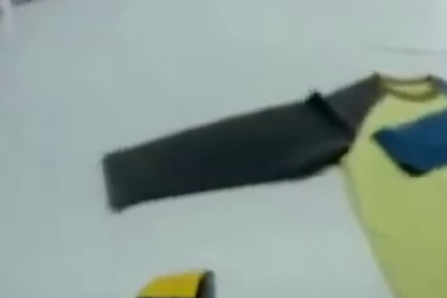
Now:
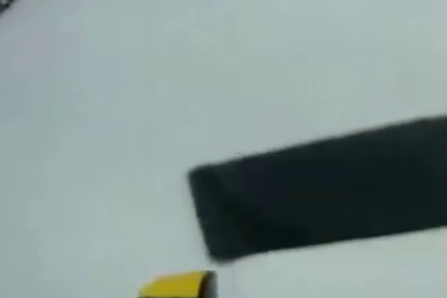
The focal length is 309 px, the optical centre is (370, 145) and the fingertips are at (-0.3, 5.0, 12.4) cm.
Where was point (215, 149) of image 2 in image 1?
[125, 136]
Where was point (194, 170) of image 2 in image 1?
[106, 156]
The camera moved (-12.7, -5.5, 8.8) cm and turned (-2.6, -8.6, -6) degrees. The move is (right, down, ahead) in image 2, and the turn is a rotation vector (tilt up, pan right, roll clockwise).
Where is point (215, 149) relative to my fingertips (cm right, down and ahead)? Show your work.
Same point in image 1: (125, 136)
Lens distortion: too large to triangulate
Depth by eye ≈ 25.9 cm
Right of the camera ≈ -14.2 cm
Down from the camera ≈ 0.3 cm
From the fingertips = (right, down, depth) - fingertips = (-14.2, 0.3, 25.9) - (-0.3, 5.0, 12.4) = (-13.9, -4.7, 13.5) cm
Would closing now pinch that exact spot? no
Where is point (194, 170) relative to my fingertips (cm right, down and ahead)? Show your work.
Same point in image 1: (106, 156)
Lens distortion: too large to triangulate
Depth by eye ≈ 23.7 cm
Right of the camera ≈ -15.2 cm
Down from the camera ≈ 2.2 cm
From the fingertips = (right, down, depth) - fingertips = (-15.2, 2.2, 23.7) - (-0.3, 5.0, 12.4) = (-14.9, -2.8, 11.3) cm
Would closing now pinch that exact spot? no
